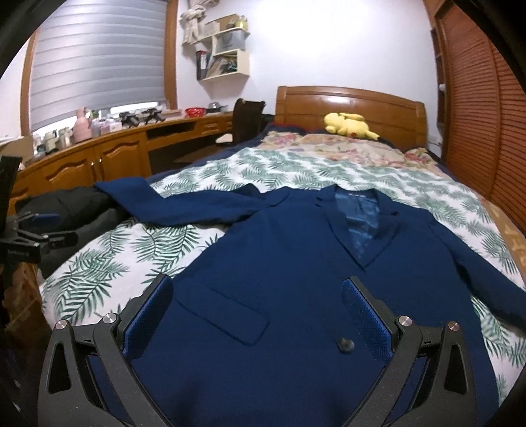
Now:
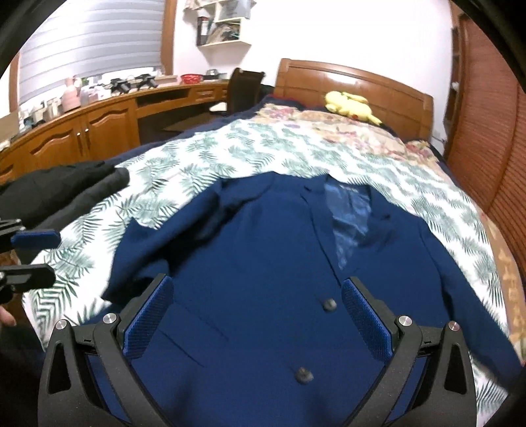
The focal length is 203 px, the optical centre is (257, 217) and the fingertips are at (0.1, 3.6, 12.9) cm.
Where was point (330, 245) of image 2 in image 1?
[347, 239]
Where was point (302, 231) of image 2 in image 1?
[321, 230]
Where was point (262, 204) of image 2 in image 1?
[280, 212]
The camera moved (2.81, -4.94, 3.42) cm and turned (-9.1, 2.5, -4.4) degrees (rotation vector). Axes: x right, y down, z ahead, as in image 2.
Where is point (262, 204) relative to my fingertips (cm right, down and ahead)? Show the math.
Same point in image 1: (280, 212)
Lens distortion: small
Corrected for the turn = (280, 212) rotated by (9.1, -2.5, 4.4) degrees = (273, 181)
Shift in y = 181 − 204 = -23 px
Pixels from centre = 181 − 217 = -36 px
Depth = (focal length × move down − pixels from centre × move ahead) ÷ shift = (203 × (-4.94) − (-36) × 3.42) ÷ (-23) = (-1002.82 − (-123.12)) ÷ (-23) = -879.7 ÷ (-23) = 38.2 cm
Right of the camera = (x − centre x) × depth ÷ focal length = (262 − 257) × 38.2 ÷ 203 = 0.9 cm
Down from the camera = (y − centre y) × depth ÷ focal length = (204 − 217) × 38.2 ÷ 203 = -2.4 cm
From the fingertips = (right, down, depth) − fingertips = (0.9, -2.4, 38.2) − (0.1, 3.6, 12.9) = (0.8, -6.0, 25.3) cm
Between the fingers? no
